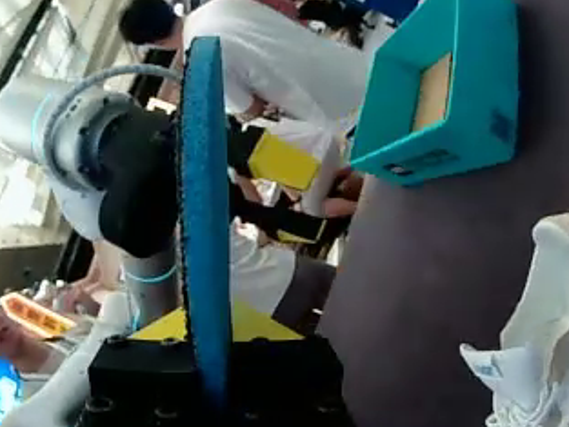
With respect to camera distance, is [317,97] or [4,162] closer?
[317,97]

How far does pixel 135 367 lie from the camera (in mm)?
76

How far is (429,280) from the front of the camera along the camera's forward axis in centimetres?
62.4

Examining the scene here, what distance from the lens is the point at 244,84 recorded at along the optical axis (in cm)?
122.1

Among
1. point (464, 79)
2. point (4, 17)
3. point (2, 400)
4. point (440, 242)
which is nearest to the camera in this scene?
point (464, 79)

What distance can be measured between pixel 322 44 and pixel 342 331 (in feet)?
3.07

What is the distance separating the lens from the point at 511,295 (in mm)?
428

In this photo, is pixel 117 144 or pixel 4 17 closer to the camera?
pixel 117 144

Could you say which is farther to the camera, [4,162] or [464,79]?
[4,162]

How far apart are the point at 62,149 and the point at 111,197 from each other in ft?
0.28

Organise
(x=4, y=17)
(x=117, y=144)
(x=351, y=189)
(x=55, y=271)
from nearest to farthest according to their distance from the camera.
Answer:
(x=117, y=144), (x=351, y=189), (x=4, y=17), (x=55, y=271)

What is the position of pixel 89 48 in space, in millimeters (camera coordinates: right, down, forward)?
(-3463, -2955, 5782)

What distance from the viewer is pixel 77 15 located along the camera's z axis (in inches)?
216.02

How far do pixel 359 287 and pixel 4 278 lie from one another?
651.9cm

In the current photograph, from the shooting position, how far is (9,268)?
5261 mm

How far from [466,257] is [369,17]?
4.36m

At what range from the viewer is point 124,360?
79 mm

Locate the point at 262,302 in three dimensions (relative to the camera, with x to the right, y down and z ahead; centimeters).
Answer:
(-7.2, 32.7, 137.9)

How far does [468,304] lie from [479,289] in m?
0.03

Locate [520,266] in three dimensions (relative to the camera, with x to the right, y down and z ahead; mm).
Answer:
(310, 78, 429)

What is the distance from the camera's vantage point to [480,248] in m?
0.52

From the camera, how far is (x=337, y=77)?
1.23 metres

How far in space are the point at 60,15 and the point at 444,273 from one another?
7334 mm
